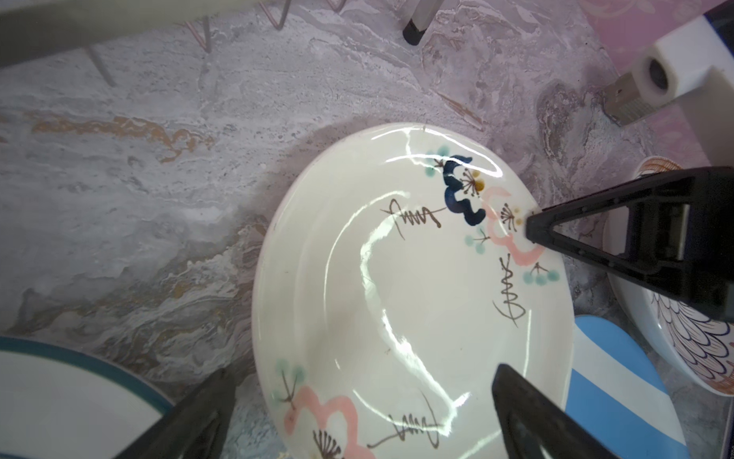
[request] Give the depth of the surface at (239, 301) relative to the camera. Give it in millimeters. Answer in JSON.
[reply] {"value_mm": 133}
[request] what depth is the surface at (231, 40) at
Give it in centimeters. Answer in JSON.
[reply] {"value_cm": 16.2}
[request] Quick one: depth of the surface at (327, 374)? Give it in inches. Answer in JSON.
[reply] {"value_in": 5.0}
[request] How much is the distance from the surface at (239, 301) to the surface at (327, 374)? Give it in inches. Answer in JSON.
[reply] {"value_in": 2.2}
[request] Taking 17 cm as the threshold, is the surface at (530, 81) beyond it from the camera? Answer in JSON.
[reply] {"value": true}
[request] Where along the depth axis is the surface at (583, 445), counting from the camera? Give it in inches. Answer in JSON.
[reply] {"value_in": 2.5}
